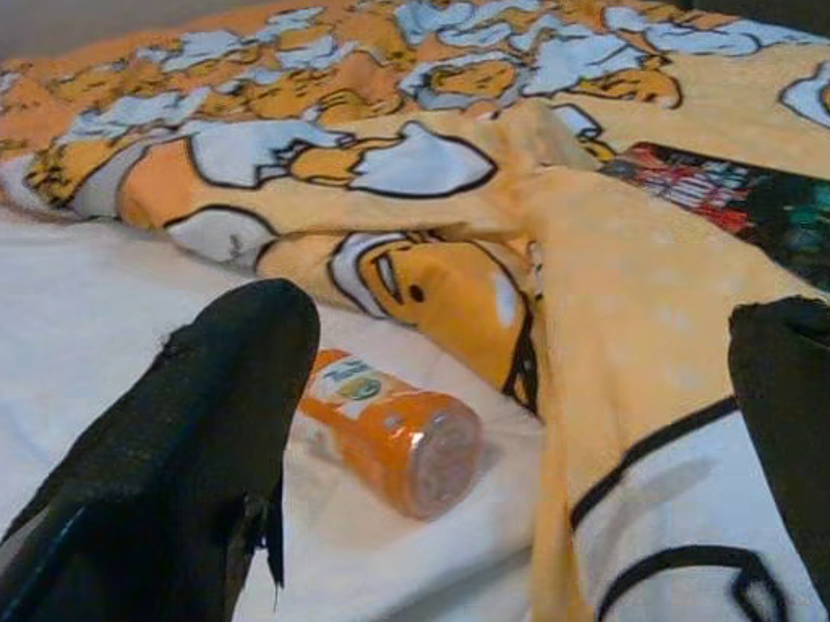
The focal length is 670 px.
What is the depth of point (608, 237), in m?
0.351
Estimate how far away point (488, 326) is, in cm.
37.2
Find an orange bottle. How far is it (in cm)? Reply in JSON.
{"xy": [391, 428], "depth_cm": 28.2}
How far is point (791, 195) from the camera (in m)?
0.462
